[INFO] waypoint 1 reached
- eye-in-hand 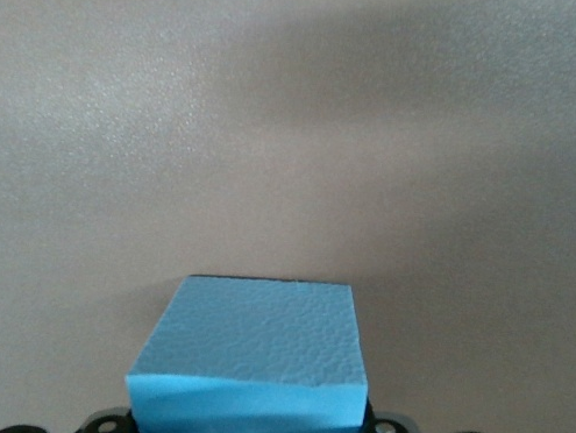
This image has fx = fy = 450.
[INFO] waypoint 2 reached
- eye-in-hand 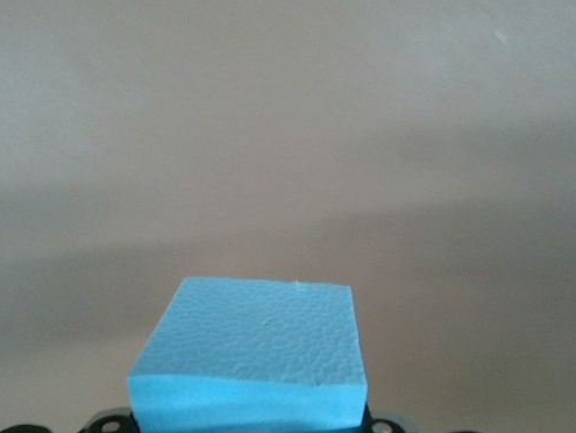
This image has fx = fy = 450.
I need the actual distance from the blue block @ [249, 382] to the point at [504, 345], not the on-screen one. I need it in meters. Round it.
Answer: They're about 0.38 m apart.
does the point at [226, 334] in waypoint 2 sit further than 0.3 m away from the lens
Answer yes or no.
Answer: No.
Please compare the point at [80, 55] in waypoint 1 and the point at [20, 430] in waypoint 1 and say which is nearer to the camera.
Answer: The point at [20, 430] in waypoint 1, I think.
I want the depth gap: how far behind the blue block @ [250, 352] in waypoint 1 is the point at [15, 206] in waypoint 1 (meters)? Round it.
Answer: It's 0.04 m farther away.
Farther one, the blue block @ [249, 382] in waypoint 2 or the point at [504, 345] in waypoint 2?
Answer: The point at [504, 345] in waypoint 2, by depth.
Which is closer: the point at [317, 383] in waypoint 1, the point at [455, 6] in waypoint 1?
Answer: The point at [317, 383] in waypoint 1 is nearer the lens.
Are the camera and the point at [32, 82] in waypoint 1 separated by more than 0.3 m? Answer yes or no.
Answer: No.
